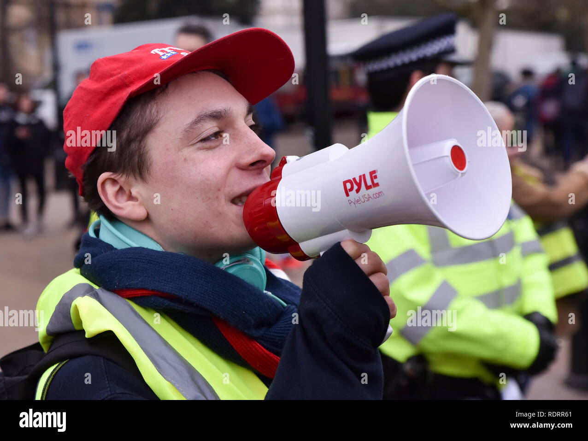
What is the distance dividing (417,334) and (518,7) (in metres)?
24.0

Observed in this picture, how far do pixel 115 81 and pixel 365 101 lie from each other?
56.8ft

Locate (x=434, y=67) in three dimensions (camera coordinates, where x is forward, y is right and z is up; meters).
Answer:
(2.96, 0.61, 0.67)

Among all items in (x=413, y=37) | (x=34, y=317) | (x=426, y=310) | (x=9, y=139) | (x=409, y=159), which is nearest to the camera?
(x=409, y=159)

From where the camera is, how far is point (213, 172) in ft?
5.12

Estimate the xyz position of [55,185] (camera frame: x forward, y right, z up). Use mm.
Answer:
(13787, -4847, 704)

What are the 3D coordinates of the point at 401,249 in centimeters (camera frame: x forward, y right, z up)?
(256, 41, -11)

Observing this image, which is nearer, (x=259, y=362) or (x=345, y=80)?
(x=259, y=362)

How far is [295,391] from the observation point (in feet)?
4.47

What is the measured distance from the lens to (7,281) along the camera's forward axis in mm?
7051

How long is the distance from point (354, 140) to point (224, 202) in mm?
16536

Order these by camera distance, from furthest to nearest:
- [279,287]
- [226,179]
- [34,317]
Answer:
[34,317] > [279,287] > [226,179]

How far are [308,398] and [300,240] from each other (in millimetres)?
345

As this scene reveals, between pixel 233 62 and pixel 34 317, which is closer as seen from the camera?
pixel 233 62

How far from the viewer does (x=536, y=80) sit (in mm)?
21947

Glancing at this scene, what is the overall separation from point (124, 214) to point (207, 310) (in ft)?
1.07

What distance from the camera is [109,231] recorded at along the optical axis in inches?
67.4

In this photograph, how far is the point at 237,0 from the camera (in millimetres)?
26069

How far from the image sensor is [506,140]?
135 inches

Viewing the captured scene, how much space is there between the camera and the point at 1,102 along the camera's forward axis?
33.3ft

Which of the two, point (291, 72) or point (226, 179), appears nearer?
point (226, 179)

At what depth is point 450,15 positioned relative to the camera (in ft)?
9.94
